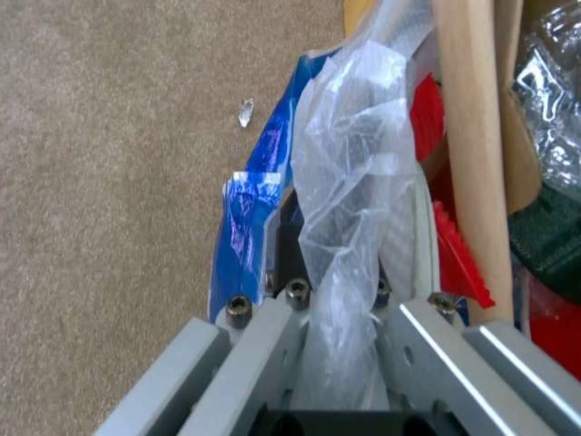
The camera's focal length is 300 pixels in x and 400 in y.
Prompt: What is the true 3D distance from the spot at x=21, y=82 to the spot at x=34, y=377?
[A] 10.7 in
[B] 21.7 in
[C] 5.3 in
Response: [A] 10.7 in

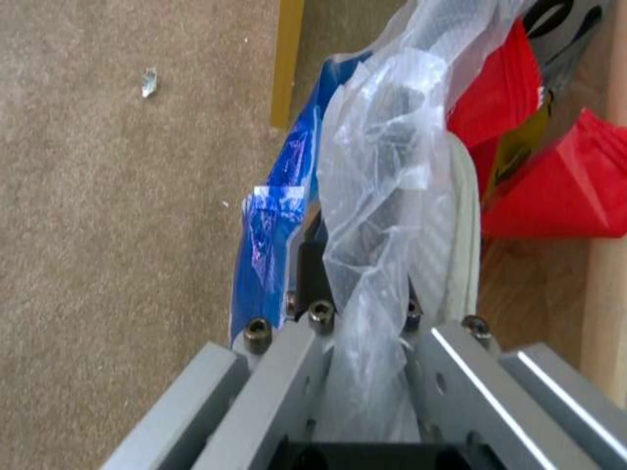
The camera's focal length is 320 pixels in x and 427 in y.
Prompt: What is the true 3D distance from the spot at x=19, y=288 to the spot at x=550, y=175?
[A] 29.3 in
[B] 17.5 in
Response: [B] 17.5 in

